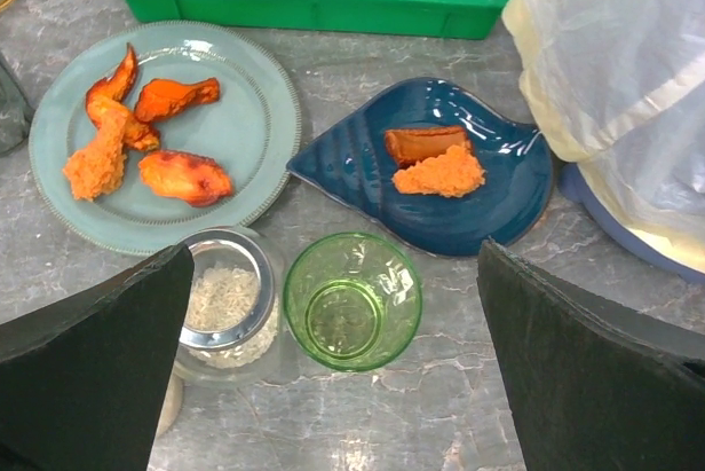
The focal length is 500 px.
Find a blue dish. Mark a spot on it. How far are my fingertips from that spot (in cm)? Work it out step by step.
Where the fingertips would meet: at (332, 254), depth ≈ 14.9 cm
Blue dish: at (345, 164), depth ≈ 40.9 cm
Forward = object depth − fingertip depth = 40.9 − 14.9 = 26.0 cm
Right of the fingertips ≈ 0.8 cm
Down from the fingertips ≈ -4.4 cm
Distance = √(forward² + right² + down²) = √(26.0² + 0.8² + (-4.4)²) = 26.4 cm
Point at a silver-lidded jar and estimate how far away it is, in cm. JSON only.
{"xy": [230, 339], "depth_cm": 26.9}
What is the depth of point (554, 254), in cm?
40.8
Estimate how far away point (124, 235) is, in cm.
37.5
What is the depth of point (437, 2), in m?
0.425
